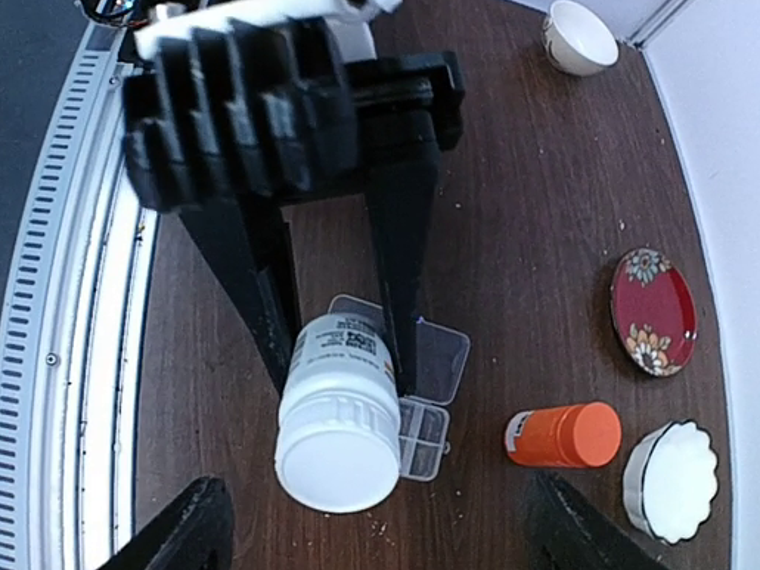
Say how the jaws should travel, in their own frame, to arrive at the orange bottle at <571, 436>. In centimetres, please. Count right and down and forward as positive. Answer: (15.1, 18.8, 18.9)
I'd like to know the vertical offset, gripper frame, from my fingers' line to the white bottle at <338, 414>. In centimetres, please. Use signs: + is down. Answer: -0.7
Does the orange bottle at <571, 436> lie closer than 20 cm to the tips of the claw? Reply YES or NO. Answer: NO
